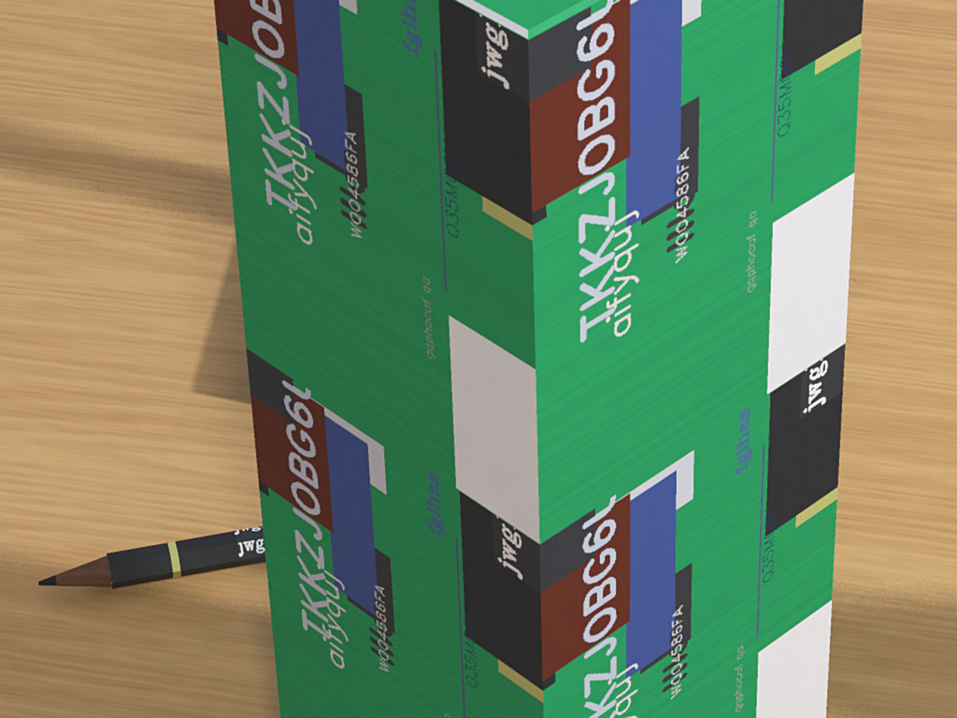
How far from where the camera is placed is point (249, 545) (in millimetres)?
701

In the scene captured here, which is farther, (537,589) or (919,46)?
(919,46)

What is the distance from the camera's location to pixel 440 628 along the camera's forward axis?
1.816ft

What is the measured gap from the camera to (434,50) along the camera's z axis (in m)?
0.477

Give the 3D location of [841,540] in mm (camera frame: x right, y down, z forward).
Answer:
(79, 40, 706)

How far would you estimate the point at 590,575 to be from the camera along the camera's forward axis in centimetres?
53.2

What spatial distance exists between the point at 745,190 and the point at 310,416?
0.089 m

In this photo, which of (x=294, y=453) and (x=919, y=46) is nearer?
(x=294, y=453)

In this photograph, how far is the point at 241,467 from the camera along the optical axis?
0.732m

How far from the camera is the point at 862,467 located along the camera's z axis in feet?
2.380

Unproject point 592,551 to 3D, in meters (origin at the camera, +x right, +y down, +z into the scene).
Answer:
(0.019, 0.031, 0.529)

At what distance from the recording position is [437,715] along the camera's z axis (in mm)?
568

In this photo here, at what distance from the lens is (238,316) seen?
776mm

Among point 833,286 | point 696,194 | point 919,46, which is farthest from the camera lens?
point 919,46

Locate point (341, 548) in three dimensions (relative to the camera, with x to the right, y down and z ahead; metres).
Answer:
(-0.024, 0.033, 0.567)

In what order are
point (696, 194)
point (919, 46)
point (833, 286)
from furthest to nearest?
point (919, 46) → point (833, 286) → point (696, 194)

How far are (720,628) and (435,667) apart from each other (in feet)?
0.167

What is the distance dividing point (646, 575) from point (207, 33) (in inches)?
14.52

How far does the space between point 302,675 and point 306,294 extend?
94 mm

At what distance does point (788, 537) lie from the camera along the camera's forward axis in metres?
0.571

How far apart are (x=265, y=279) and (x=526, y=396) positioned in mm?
64

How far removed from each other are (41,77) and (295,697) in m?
0.301
